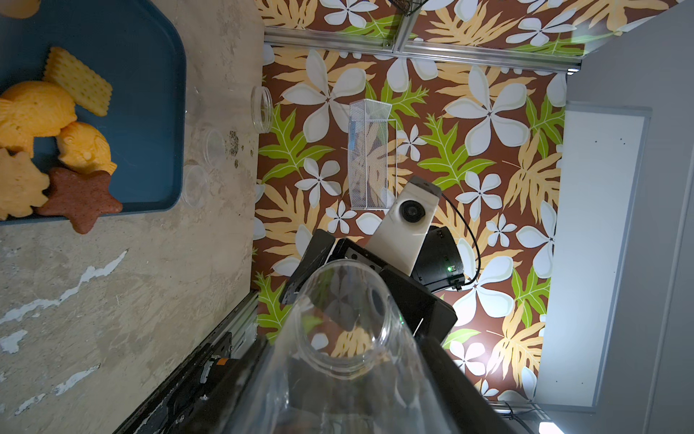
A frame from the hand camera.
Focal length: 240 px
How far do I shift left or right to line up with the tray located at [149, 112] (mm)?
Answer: 235 mm left.
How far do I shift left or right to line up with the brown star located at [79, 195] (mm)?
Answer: 222 mm left.
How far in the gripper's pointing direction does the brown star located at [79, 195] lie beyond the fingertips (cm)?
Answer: Roughly 12.5 cm.
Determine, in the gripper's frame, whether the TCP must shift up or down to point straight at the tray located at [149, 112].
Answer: Up.
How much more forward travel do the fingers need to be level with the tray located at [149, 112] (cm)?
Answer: Roughly 25.1 cm.
